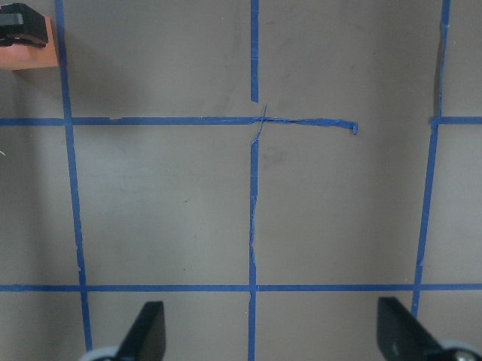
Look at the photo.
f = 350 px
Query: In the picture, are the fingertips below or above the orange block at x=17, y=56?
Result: Below.
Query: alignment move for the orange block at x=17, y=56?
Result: Left: 26.2 centimeters and up: 16.9 centimeters.
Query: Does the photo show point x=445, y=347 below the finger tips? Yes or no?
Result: Yes.
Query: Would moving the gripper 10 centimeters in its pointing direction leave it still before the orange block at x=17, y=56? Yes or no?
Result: Yes.
